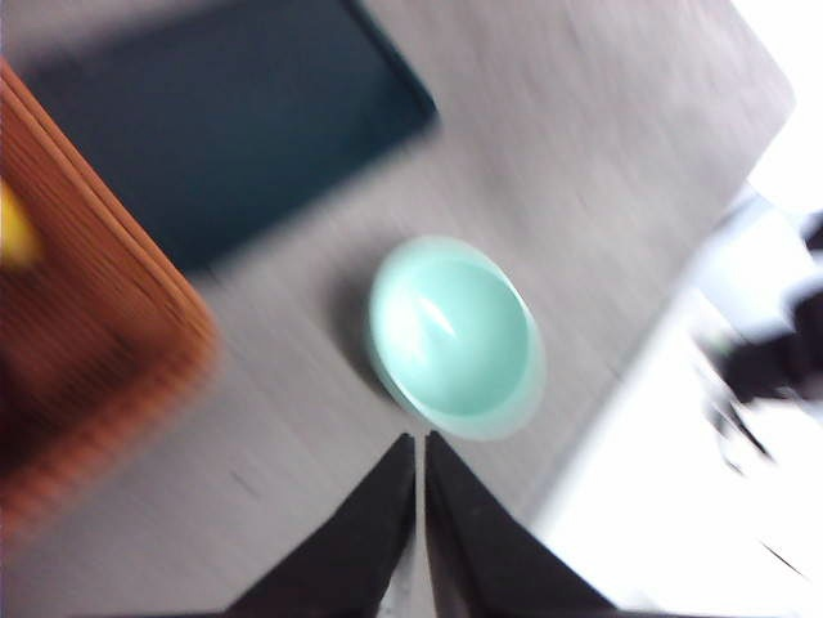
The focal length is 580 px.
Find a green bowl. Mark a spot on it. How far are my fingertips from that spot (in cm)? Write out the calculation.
Where the fingertips would meet: at (426, 450), depth ≈ 12.3 cm
Green bowl: at (455, 348), depth ≈ 43.7 cm
Ahead = object depth - fingertip depth = 43.7 - 12.3 = 31.4 cm
Right of the fingertips ≈ 2.5 cm
Down from the fingertips ≈ -0.1 cm
Straight-line distance = sqrt(ahead^2 + right^2 + down^2) = sqrt(31.4^2 + 2.5^2 + (-0.1)^2) = 31.5 cm
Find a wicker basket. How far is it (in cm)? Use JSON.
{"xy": [107, 334], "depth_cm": 33.0}
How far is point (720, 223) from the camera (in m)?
0.644
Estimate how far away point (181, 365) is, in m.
0.295
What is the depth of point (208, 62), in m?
0.419
